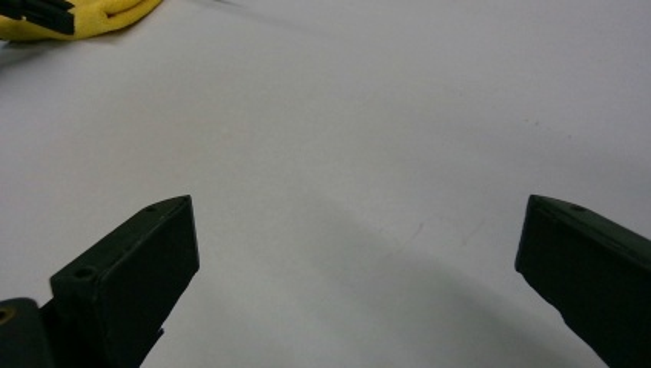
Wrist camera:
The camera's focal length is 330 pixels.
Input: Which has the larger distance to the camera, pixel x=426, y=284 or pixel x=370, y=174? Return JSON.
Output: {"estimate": "pixel x=370, y=174"}
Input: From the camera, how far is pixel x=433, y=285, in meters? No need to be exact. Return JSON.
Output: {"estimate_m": 0.13}
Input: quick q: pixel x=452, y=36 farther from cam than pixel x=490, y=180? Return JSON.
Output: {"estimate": true}
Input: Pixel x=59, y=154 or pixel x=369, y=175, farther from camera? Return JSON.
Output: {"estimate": "pixel x=59, y=154"}
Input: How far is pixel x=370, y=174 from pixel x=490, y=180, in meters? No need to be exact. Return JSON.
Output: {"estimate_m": 0.05}
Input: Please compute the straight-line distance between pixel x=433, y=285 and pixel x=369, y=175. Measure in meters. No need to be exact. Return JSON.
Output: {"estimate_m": 0.06}
